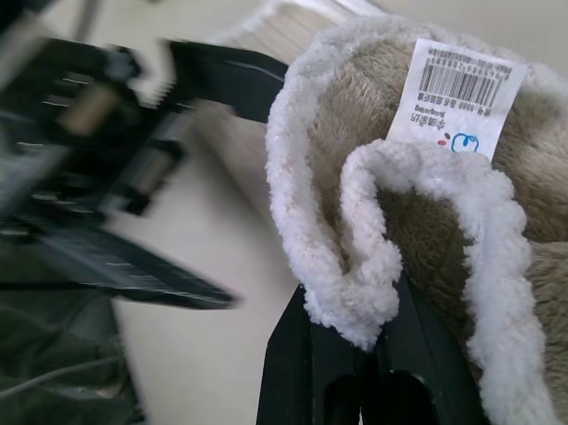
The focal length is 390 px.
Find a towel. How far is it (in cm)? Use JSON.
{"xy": [549, 290], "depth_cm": 7.6}
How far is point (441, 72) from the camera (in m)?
0.097
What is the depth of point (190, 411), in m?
0.161
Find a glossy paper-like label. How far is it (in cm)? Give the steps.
Pixel: (461, 98)
Edge pixels: (404, 86), (507, 115)
Size in pixels = sqrt((507 - 404)**2 + (115 - 86)**2) = 107 px
Physical size ~ 2.6 cm
Distance from the camera = focal length * physical size / size in pixels = 390 * 2.6 / 107 = 9.5 cm
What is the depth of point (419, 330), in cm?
6.3
